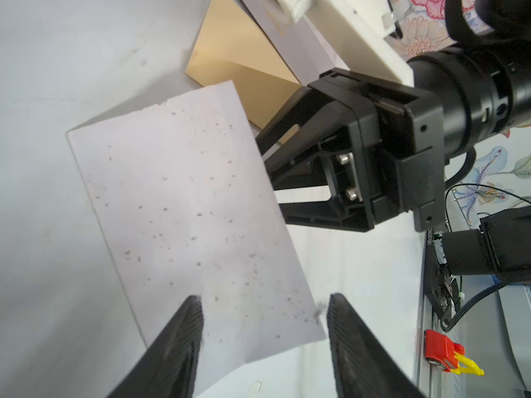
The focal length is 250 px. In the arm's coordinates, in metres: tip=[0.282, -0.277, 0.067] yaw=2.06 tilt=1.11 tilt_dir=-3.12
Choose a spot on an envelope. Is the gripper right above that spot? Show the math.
Envelope: pixel (229, 36)
Where the gripper would land: (227, 307)
Offset right in the picture ≈ 0.003 m
Offset up in the picture ≈ 0.191 m
Picture right, in the arm's axes = (cos(yaw), sin(yaw)) = (cos(2.06), sin(2.06)) = (-0.470, 0.883)
Picture up, in the arm's axes = (-sin(yaw), cos(yaw)) = (-0.883, -0.470)
Move = offset right × picture right + offset up × picture up = 0.003 × (-0.470, 0.883) + 0.191 × (-0.883, -0.470) = (-0.170, -0.087) m
New position = tip + move = (0.282, -0.277) + (-0.170, -0.087) = (0.112, -0.364) m
Length of the move = √((-0.170)² + (-0.087)²) = 0.191 m
Lined up (within 0.02 m)? 0.191 ≥ 0.02, so no
